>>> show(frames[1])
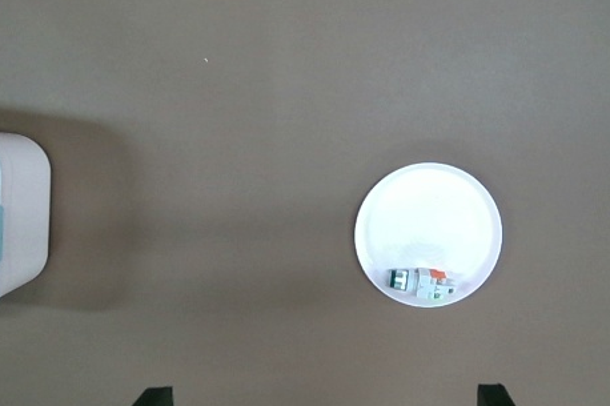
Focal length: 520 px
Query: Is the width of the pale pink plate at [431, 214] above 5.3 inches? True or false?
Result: true
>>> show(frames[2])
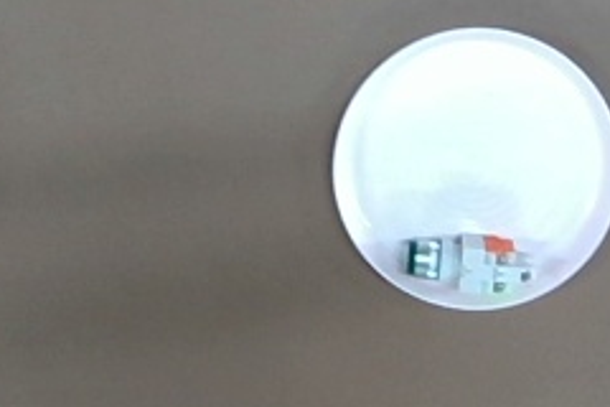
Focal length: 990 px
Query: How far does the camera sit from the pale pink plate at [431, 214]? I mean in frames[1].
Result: 26.1 inches
